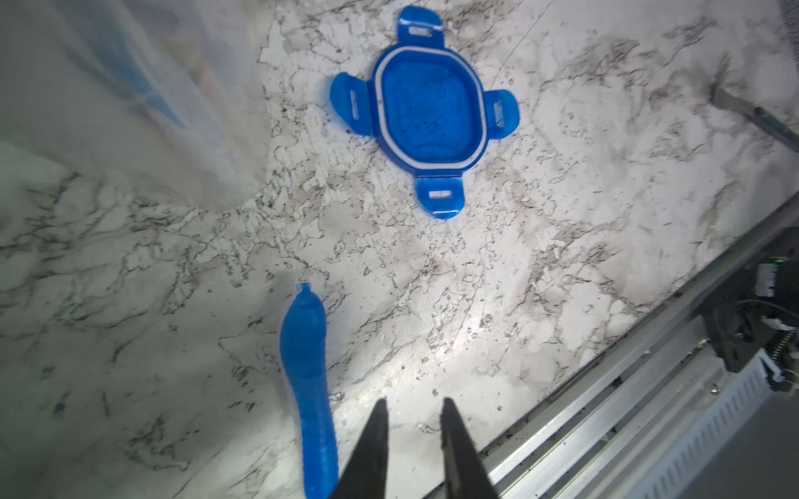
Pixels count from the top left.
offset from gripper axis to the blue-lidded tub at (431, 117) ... right 0.015 meters; up 0.081 meters
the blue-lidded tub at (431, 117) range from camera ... 0.178 meters
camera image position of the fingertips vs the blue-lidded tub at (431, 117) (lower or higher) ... lower
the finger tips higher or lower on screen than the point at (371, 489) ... higher
